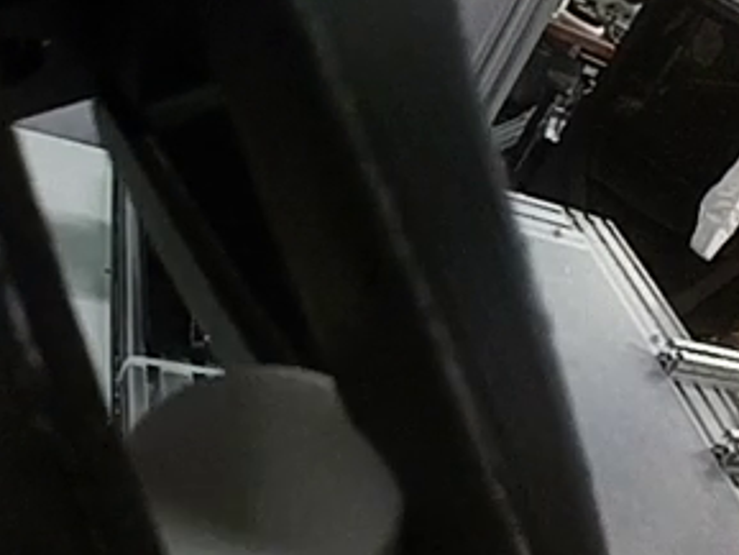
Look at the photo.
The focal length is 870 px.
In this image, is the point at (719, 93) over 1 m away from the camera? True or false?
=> True
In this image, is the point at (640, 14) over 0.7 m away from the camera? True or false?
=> True
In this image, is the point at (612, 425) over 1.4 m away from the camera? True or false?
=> False
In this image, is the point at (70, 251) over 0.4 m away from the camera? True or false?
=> True
